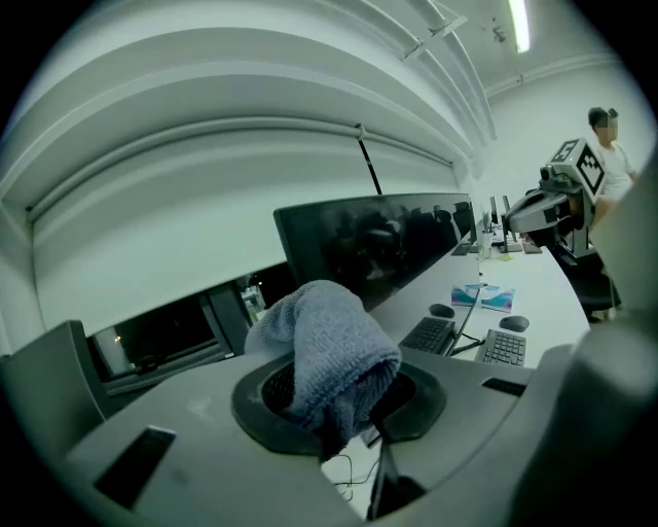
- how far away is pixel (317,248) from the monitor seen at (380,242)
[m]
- ~0.067 m
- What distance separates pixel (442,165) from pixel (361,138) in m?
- ~1.377 m
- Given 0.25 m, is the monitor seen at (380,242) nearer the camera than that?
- yes
